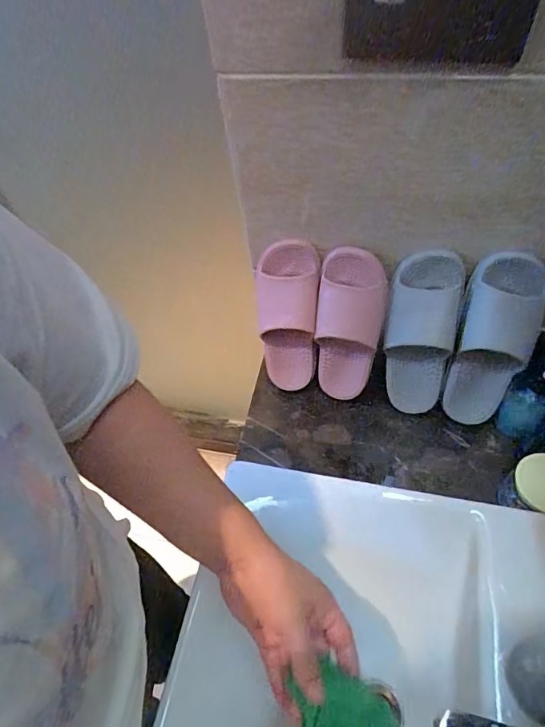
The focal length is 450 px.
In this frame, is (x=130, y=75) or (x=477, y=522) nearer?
(x=130, y=75)

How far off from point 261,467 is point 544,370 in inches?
16.63

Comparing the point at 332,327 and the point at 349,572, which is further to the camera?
the point at 332,327

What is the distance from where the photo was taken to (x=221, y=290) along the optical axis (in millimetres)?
701

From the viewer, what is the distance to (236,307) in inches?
27.99

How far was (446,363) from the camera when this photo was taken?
2.314 feet

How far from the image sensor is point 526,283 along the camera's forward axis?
0.636m

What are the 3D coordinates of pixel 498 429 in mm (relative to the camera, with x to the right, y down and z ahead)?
(354, 104, 706)

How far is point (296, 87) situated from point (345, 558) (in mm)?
560

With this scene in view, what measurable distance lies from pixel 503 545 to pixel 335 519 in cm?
19.8

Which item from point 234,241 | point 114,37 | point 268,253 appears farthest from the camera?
point 268,253

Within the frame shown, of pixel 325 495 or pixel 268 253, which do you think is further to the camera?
pixel 268 253

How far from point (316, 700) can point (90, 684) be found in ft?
0.561

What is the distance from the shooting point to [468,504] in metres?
0.545

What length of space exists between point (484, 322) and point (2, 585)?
2.297ft

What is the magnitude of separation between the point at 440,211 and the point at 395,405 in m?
0.318

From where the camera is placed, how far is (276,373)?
783 mm

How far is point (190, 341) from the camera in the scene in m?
0.769

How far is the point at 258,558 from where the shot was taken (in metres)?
0.384

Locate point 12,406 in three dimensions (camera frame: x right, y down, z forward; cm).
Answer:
(-13.5, 2.2, 23.3)

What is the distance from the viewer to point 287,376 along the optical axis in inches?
30.83

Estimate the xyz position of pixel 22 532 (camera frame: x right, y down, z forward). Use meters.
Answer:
(-0.117, 0.079, 0.212)

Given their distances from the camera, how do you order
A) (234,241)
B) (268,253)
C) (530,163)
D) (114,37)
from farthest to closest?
(268,253) > (234,241) > (530,163) > (114,37)
